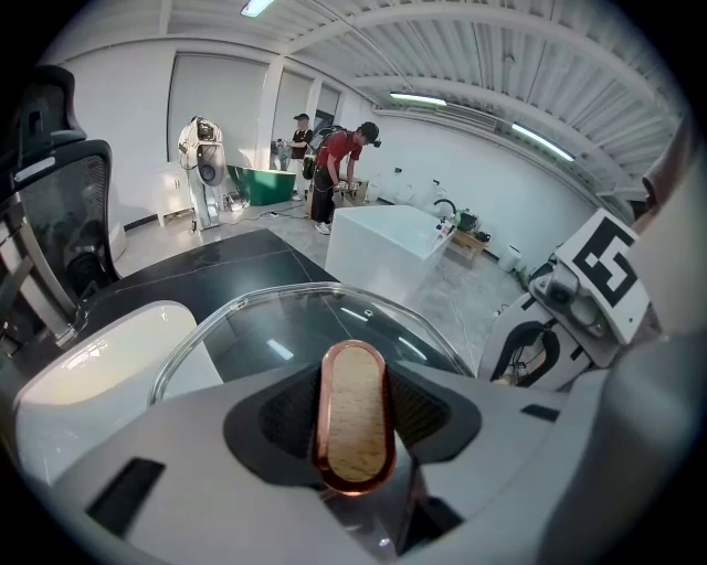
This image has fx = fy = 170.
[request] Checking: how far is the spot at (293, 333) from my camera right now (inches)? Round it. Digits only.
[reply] 6
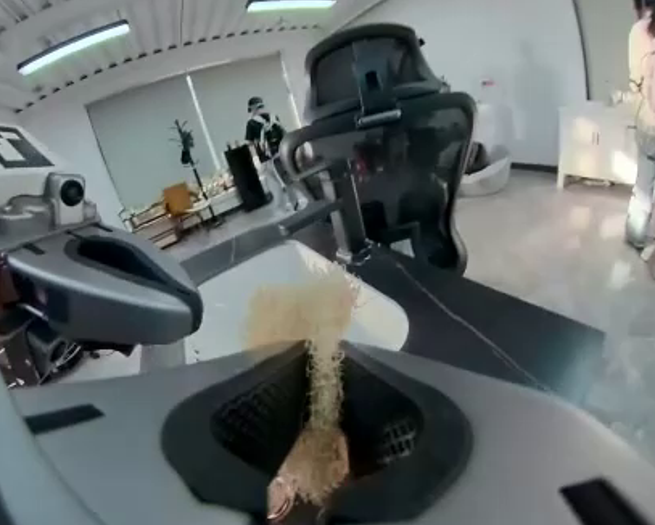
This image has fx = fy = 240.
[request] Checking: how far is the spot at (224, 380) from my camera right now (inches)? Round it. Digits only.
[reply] 3
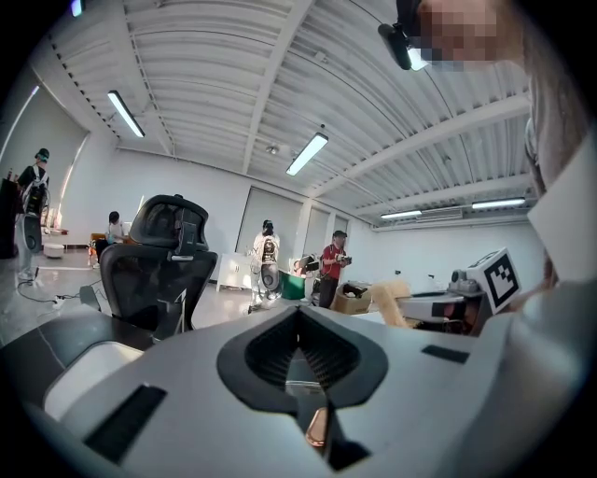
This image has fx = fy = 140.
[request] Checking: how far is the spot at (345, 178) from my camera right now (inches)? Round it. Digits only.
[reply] 101
